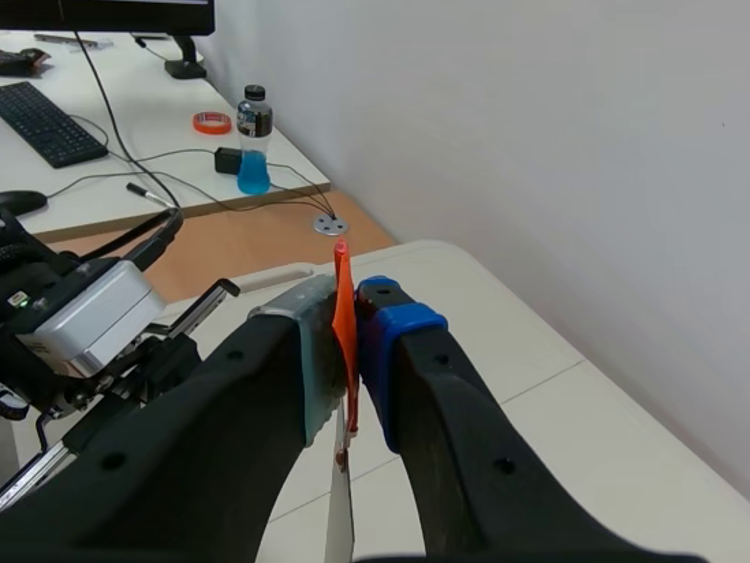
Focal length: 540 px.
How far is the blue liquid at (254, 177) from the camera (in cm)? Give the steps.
Physical size ≈ 9.1 cm
Edge pixels: (254, 150), (254, 194)
Apparent size = 194 − 150 = 44 px
Distance = focal length × physical size / apparent size = 540 × 9.1 / 44 = 111.7 cm
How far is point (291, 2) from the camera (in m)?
1.182
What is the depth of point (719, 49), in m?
0.549
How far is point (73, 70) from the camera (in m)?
1.408
